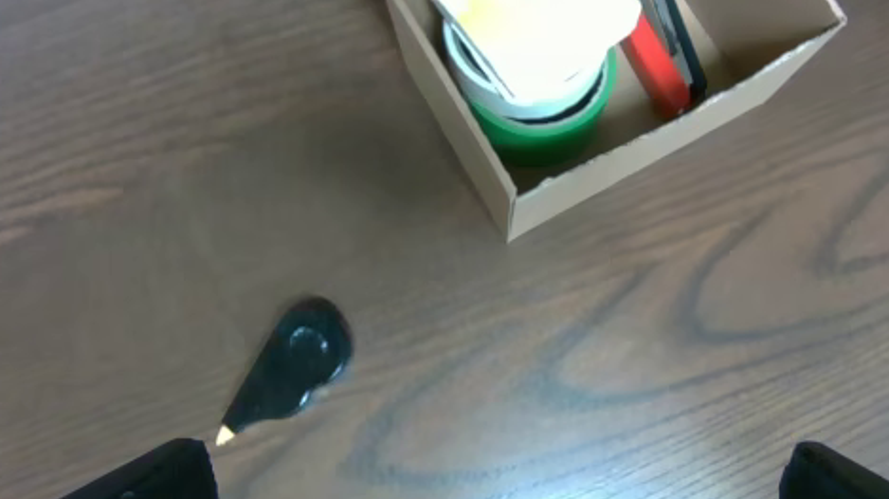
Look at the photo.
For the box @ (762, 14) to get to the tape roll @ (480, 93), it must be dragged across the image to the left.
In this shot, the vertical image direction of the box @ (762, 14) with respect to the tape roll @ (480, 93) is up.
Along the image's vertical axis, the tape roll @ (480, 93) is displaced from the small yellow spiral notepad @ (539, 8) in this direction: down.
